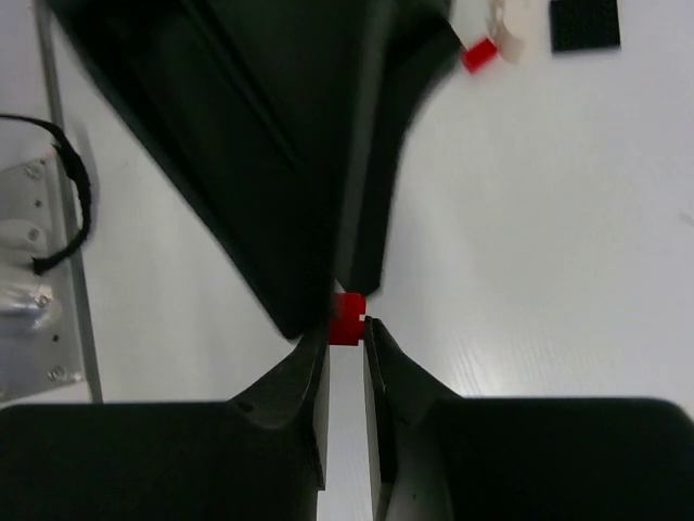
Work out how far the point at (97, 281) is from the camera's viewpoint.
35.8 cm
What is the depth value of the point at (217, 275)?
34.2 cm
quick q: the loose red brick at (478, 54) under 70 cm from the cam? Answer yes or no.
yes
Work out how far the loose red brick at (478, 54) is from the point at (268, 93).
29.3 cm
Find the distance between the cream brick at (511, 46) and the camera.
31.3 cm
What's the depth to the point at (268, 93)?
8.8 cm
